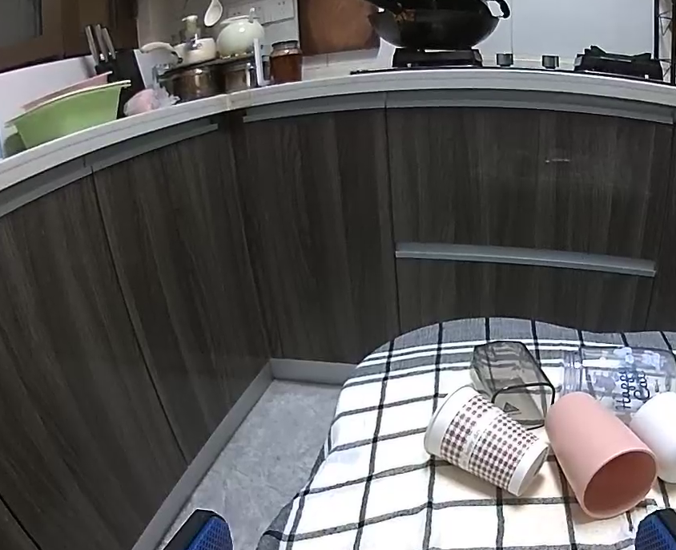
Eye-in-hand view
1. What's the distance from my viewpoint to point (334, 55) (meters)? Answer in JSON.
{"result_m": 1.535}
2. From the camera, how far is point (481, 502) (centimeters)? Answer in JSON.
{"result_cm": 37.0}
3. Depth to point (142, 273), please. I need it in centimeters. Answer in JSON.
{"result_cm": 90.0}
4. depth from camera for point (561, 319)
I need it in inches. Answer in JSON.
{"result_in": 41.0}
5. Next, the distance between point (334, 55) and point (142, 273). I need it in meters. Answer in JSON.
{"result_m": 1.016}
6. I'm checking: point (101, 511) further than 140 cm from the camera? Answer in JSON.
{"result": false}
